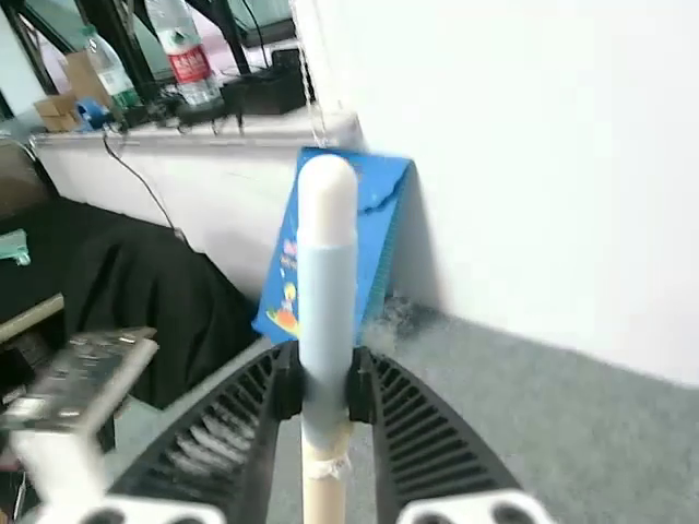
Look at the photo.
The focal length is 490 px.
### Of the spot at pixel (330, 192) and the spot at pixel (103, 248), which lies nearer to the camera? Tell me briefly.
The spot at pixel (330, 192) is nearer.

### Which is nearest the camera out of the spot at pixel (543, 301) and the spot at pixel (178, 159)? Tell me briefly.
Pretty sure it's the spot at pixel (543, 301).

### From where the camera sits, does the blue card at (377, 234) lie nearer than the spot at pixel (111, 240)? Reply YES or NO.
YES

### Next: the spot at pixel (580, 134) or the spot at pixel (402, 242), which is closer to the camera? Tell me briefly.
The spot at pixel (580, 134), by the look of it.

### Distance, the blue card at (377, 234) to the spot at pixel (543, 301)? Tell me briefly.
I'd say 19.5 centimeters.

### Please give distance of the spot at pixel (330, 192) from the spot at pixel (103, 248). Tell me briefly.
Around 96.1 centimeters, point to point.

